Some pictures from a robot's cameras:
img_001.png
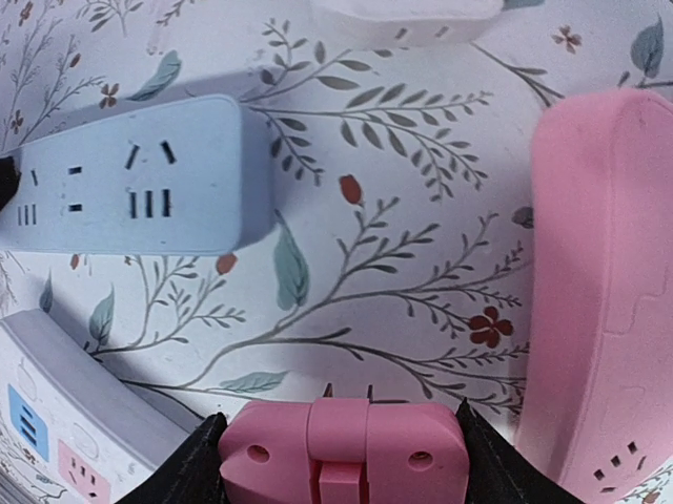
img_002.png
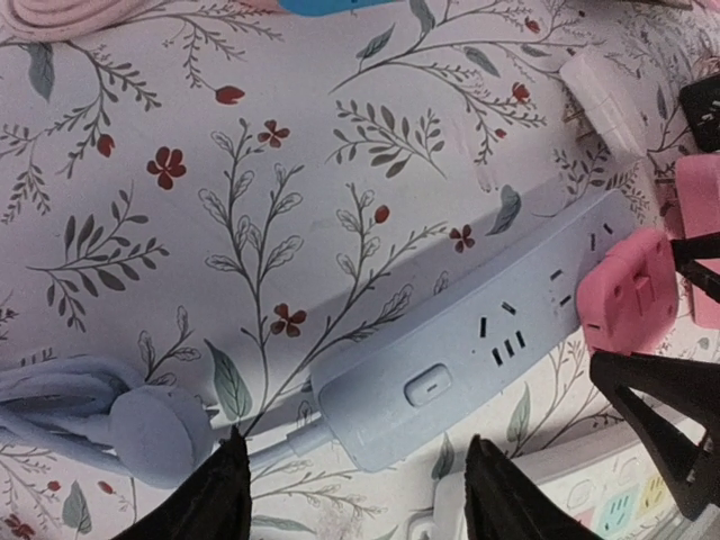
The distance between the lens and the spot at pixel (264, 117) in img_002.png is 14.7 centimeters.
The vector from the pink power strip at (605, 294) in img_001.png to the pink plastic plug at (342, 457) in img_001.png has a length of 6.9 centimeters.
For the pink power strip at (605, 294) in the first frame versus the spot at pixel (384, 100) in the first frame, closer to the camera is the pink power strip at (605, 294) in the first frame.
